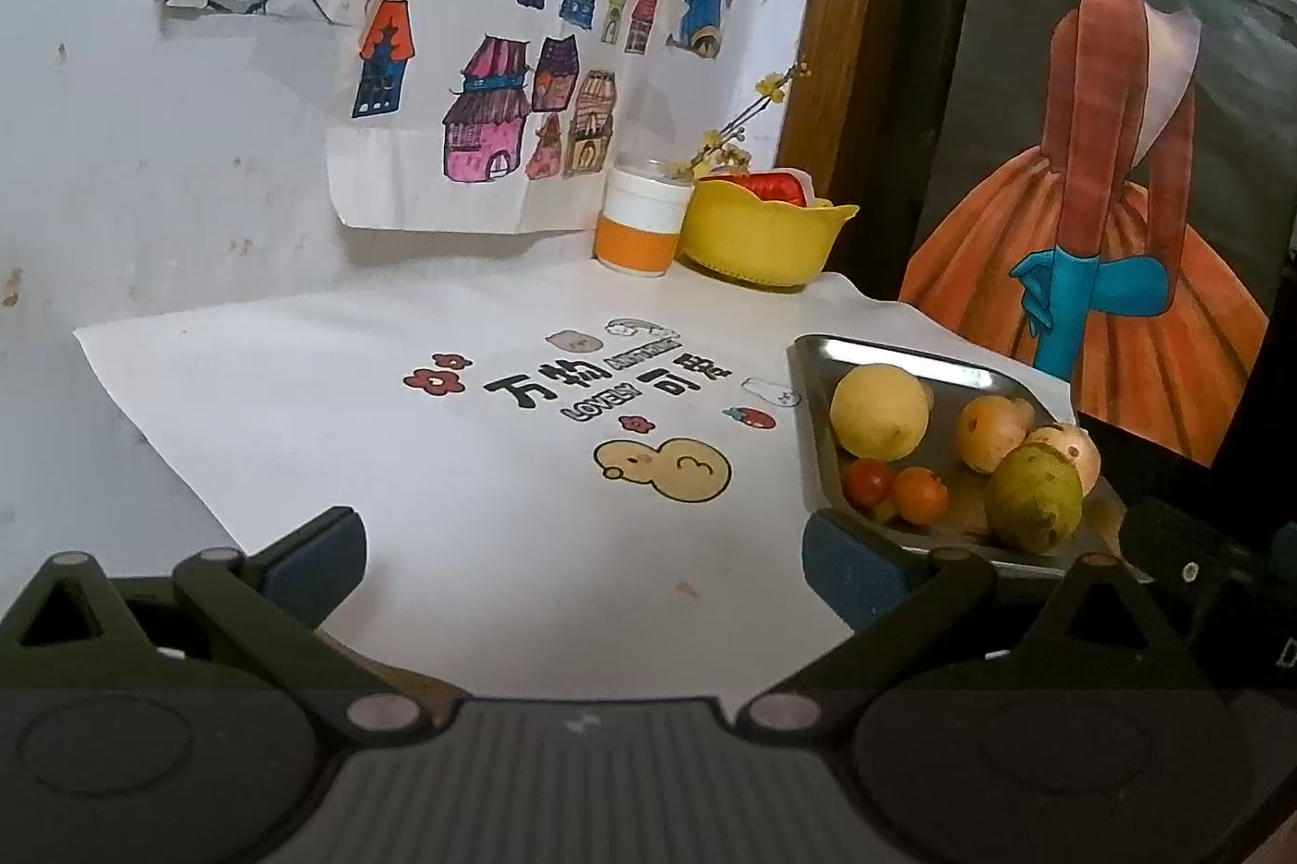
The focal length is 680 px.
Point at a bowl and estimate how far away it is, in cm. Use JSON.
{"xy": [764, 243], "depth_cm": 66.5}
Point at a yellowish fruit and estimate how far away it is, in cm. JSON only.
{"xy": [882, 405], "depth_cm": 34.0}
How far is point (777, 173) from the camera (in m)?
0.67
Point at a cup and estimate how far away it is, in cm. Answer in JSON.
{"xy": [642, 213], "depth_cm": 63.5}
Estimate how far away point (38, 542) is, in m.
0.30
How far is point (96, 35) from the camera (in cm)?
25.2
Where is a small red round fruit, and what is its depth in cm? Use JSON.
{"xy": [867, 480], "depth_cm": 30.6}
